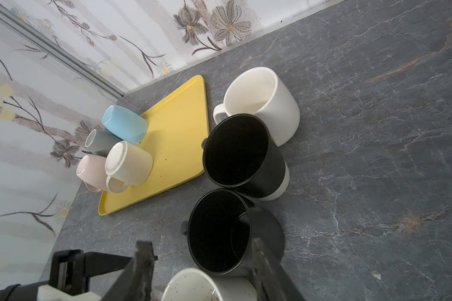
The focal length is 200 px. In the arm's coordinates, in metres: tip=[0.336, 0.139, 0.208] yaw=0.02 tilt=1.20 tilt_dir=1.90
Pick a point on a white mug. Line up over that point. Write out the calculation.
White mug: pixel (258, 95)
Where the gripper would land: (309, 274)
Error right in the picture ≈ 0.008 m (measured in the arm's xy plane; from this camera angle, the point appears left of the landing spot)
Error up in the picture ≈ 0.213 m
Picture right, in the arm's axes = (cos(yaw), sin(yaw)) = (cos(0.02), sin(0.02)) = (1.000, 0.020)
Picture up, in the arm's axes = (-sin(yaw), cos(yaw)) = (-0.020, 1.000)
Move = error right × picture right + error up × picture up = 0.008 × (1.000, 0.020) + 0.213 × (-0.020, 1.000) = (0.004, 0.213) m
Goal = tip + move = (0.336, 0.139) + (0.004, 0.213) = (0.340, 0.352) m
Length of the move = √(0.004² + 0.213²) = 0.213 m
Lined up before moving (within 0.02 m)? 0.213 ≥ 0.02, so no
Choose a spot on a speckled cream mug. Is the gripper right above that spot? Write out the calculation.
Speckled cream mug: pixel (202, 297)
Where the gripper would land: (309, 274)
Error right in the picture ≈ -0.139 m
Error up in the picture ≈ -0.020 m
Picture right, in the arm's axes = (cos(yaw), sin(yaw)) = (cos(0.02), sin(0.02)) = (1.000, 0.020)
Picture up, in the arm's axes = (-sin(yaw), cos(yaw)) = (-0.020, 1.000)
Move = error right × picture right + error up × picture up = -0.139 × (1.000, 0.020) + (-0.020) × (-0.020, 1.000) = (-0.139, -0.023) m
Goal = tip + move = (0.336, 0.139) + (-0.139, -0.023) = (0.197, 0.116) m
Length of the move = √((-0.139)² + (-0.023)²) = 0.141 m
Lined up (within 0.02 m)? 0.141 ≥ 0.02, so no
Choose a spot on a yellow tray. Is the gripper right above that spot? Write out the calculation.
Yellow tray: pixel (177, 118)
Where the gripper would land: (309, 274)
Error right in the picture ≈ -0.217 m
Error up in the picture ≈ 0.325 m
Picture right, in the arm's axes = (cos(yaw), sin(yaw)) = (cos(0.02), sin(0.02)) = (1.000, 0.020)
Picture up, in the arm's axes = (-sin(yaw), cos(yaw)) = (-0.020, 1.000)
Move = error right × picture right + error up × picture up = -0.217 × (1.000, 0.020) + 0.325 × (-0.020, 1.000) = (-0.224, 0.321) m
Goal = tip + move = (0.336, 0.139) + (-0.224, 0.321) = (0.112, 0.460) m
Length of the move = √((-0.224)² + 0.321²) = 0.391 m
Lined up (within 0.02 m)? 0.391 ≥ 0.02, so no
